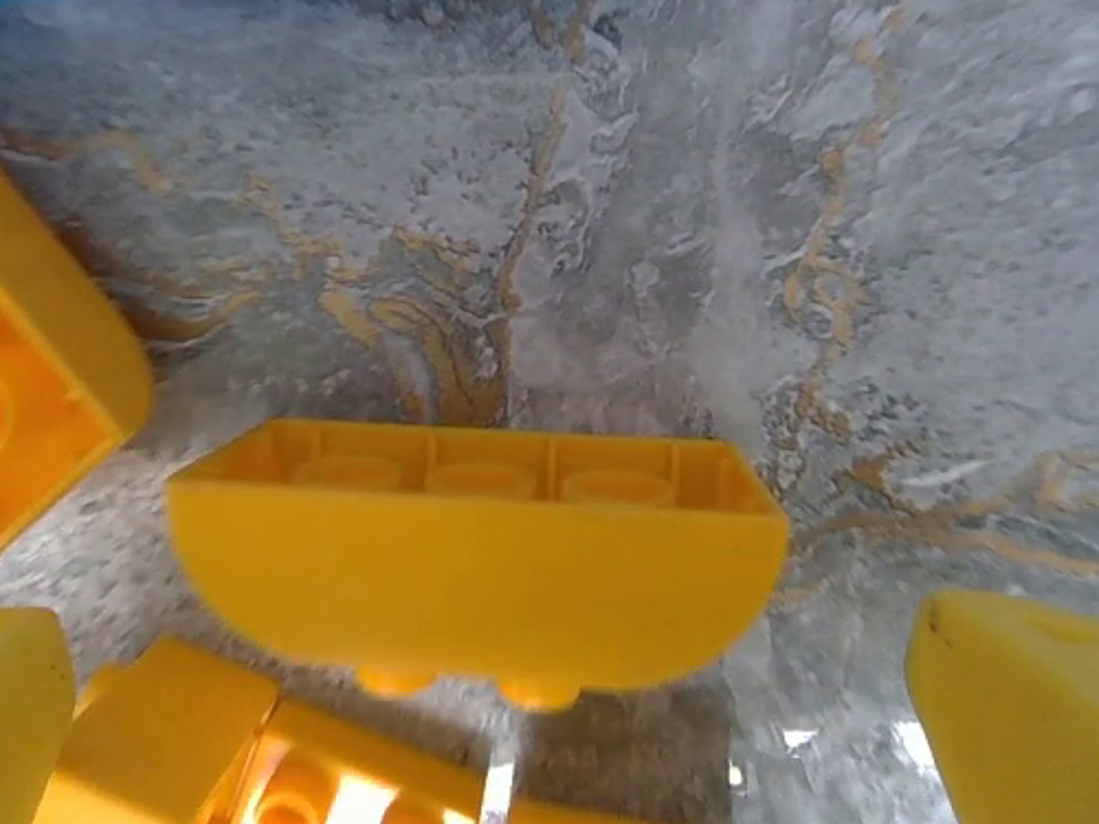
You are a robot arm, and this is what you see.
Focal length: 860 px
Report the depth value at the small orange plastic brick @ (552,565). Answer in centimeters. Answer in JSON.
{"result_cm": 8.4}
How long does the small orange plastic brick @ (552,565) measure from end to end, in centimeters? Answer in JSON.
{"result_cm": 6.0}
